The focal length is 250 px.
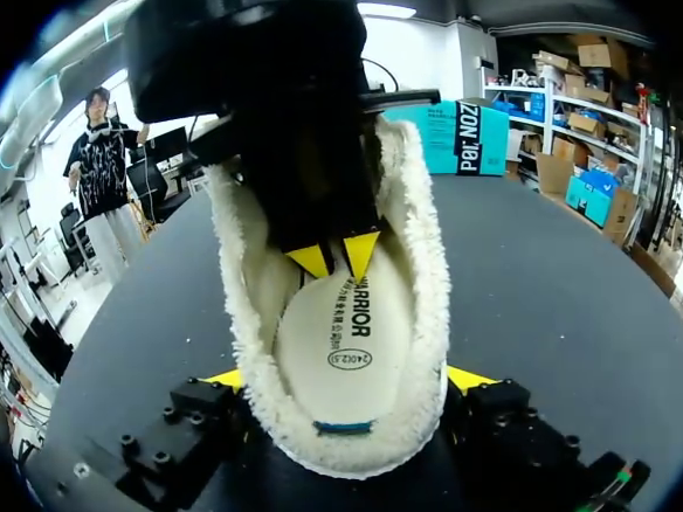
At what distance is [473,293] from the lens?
148 mm

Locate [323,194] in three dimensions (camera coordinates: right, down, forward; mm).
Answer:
(-9, -30, 118)

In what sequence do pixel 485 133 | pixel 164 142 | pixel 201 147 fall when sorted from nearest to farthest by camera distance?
pixel 201 147, pixel 485 133, pixel 164 142

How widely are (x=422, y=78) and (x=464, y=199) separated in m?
3.60

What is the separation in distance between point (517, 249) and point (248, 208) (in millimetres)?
226

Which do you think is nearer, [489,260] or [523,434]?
[523,434]

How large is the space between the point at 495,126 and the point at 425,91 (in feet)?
1.40

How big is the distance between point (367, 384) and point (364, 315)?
0.04 metres

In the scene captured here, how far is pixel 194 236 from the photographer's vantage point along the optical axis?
0.28 m

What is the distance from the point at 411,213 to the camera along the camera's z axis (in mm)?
90

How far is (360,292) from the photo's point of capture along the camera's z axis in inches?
4.85

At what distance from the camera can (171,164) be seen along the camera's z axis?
230.3cm

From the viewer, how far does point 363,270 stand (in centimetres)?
13.8

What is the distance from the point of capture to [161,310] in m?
0.16

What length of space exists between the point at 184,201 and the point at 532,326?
241.9cm

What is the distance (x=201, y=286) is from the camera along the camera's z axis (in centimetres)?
18.3

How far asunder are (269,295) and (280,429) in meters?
0.07

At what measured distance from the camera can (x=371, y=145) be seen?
0.375ft

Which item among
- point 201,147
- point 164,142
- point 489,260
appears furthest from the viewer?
point 164,142

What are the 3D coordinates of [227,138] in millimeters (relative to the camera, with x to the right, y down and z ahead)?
(-50, -52, 91)

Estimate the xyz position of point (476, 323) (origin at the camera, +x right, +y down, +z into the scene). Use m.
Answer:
(0.081, 0.039, 0.127)

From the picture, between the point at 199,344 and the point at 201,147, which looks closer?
the point at 201,147

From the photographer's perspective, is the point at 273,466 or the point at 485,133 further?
the point at 485,133
